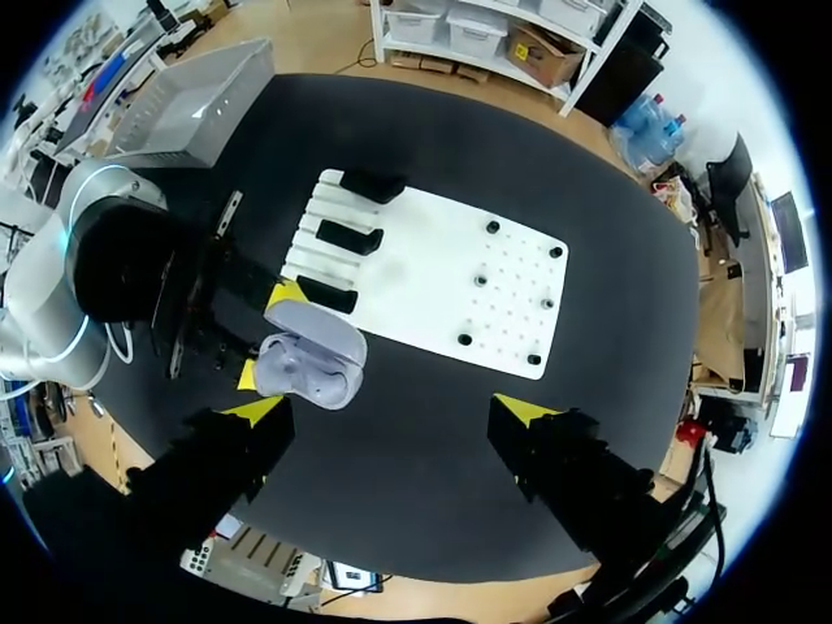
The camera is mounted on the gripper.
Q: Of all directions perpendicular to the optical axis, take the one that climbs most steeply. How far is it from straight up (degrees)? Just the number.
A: 85
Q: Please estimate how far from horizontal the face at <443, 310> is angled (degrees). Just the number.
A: 1
